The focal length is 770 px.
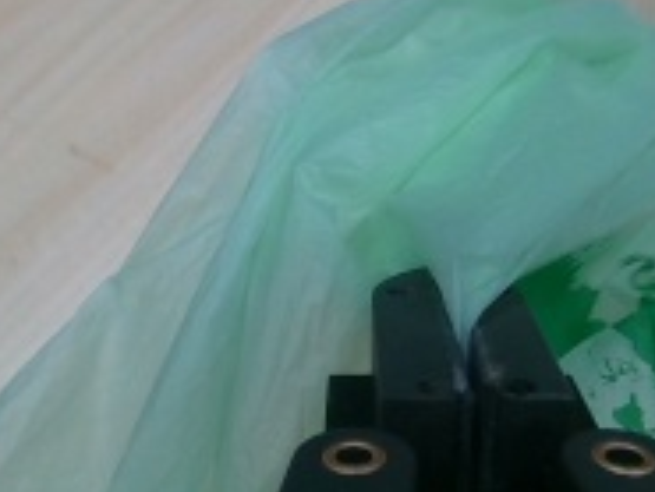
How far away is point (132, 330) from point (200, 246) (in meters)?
0.031

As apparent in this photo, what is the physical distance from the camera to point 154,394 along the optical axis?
197mm

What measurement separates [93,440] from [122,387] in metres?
0.015

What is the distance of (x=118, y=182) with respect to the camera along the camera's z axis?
9.72 inches

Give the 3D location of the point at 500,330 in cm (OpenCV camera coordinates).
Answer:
(2.2, 1.1, 9.4)

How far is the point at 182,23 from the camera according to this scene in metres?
0.290

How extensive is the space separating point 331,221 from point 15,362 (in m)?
0.106

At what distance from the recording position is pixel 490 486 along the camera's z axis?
0.262ft

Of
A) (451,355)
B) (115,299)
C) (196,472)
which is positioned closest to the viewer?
(451,355)

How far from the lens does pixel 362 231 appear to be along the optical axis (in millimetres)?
152

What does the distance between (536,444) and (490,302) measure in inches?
1.30

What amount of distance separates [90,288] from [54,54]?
0.105 m

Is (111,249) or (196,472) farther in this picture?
(111,249)

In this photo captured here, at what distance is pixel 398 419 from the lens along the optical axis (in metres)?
0.079

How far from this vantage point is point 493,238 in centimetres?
13.2

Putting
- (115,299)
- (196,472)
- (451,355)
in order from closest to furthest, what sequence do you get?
(451,355)
(196,472)
(115,299)

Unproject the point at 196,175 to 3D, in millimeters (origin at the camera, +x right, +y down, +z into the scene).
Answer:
(-40, -22, 242)

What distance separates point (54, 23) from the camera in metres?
0.293

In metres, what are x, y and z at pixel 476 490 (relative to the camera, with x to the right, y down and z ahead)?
(0.016, 0.027, 0.083)

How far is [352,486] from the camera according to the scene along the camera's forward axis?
6.6cm

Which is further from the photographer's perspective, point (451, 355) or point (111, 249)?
point (111, 249)
